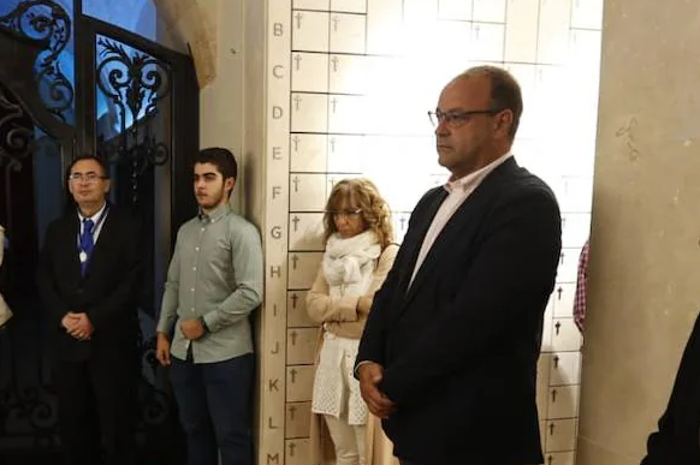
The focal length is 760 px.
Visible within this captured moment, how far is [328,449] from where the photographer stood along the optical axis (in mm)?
3331

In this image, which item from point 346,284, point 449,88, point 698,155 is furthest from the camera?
point 346,284

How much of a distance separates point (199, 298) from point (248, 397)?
495mm

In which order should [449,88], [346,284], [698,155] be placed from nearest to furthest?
[698,155] → [449,88] → [346,284]

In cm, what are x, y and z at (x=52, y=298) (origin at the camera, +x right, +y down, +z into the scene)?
(-142, 31, 342)

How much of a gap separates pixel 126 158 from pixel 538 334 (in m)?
2.60

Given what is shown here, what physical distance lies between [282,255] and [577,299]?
1.21 m

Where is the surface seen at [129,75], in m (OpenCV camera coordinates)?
(-1.13, -0.80, 3.79)

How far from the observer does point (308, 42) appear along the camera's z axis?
10.5 ft

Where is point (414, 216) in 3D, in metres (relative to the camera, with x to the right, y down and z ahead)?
(0.16, -0.04, 2.19)

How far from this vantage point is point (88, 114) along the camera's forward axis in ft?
12.0

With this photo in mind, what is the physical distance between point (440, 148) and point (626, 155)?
0.42 meters

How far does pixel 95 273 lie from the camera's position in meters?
3.35

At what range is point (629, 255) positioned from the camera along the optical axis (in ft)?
6.06

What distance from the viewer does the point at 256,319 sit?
10.6 ft

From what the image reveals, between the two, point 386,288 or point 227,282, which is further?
point 227,282

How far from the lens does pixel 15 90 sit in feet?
11.6

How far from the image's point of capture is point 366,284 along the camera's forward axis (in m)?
3.05

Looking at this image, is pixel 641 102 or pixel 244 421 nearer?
pixel 641 102

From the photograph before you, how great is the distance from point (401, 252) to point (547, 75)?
185 cm

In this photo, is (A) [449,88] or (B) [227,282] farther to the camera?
(B) [227,282]

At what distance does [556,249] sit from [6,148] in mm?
2821

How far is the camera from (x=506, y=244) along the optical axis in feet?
6.04
